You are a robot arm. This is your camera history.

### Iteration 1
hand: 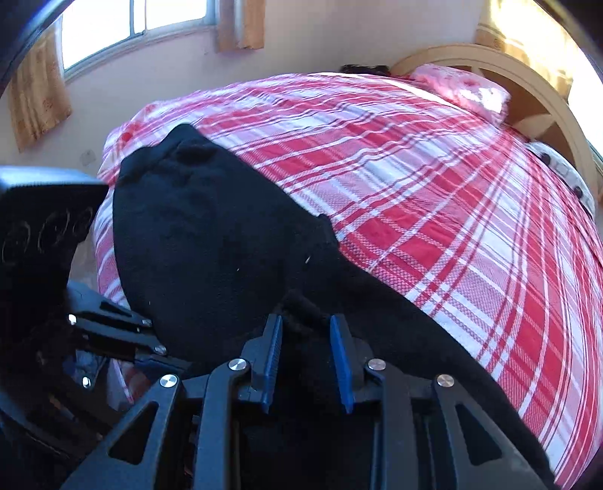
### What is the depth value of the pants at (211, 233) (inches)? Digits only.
6.3

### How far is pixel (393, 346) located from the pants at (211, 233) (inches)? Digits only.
5.7


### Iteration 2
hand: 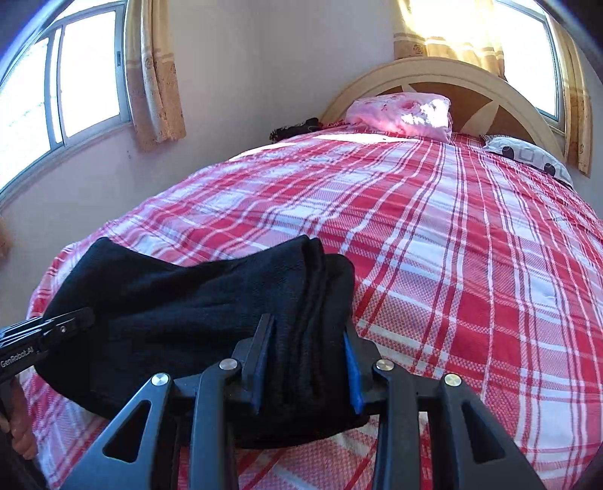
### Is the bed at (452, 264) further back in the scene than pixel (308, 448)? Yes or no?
yes

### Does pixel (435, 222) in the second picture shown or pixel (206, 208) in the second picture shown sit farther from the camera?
pixel (206, 208) in the second picture shown

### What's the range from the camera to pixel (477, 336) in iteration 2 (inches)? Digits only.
5.4

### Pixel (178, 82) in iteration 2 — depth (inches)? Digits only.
38.7

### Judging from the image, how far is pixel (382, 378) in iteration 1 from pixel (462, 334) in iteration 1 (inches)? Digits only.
4.0

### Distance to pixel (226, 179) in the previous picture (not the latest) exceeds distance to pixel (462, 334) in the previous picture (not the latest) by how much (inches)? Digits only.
2.7

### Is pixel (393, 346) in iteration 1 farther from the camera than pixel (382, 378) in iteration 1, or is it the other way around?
pixel (393, 346) in iteration 1

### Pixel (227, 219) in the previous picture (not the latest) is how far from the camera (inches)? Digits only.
6.6

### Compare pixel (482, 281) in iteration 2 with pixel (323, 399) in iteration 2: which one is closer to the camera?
pixel (323, 399) in iteration 2

